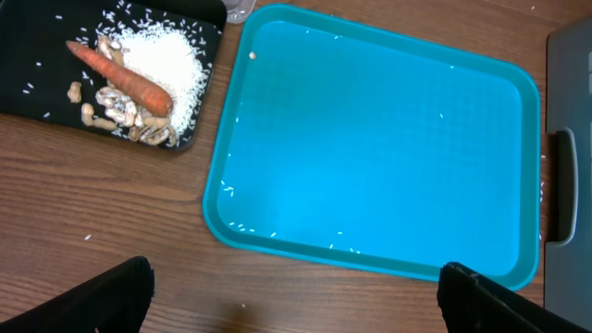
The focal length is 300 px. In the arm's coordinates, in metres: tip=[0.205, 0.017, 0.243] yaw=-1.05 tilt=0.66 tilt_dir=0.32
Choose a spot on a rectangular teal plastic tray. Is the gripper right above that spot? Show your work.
Rectangular teal plastic tray: pixel (371, 139)
Where the gripper would land: (261, 238)
Offset right in the picture ≈ 0.133 m
Offset up in the picture ≈ 0.123 m
Picture right, in the arm's axes = (cos(yaw), sin(yaw)) = (cos(-1.05), sin(-1.05)) = (0.498, -0.867)
Picture up, in the arm's axes = (-sin(yaw), cos(yaw)) = (0.867, 0.498)
Move = offset right * picture right + offset up * picture up = 0.133 * (0.498, -0.867) + 0.123 * (0.867, 0.498) = (0.173, -0.054) m
Goal = tip + move = (0.205, 0.017) + (0.173, -0.054) = (0.378, -0.037) m
Length of the move = sqrt(0.173^2 + (-0.054)^2) = 0.181 m
Lined up (within 0.02 m)? 0.181 >= 0.02, so no
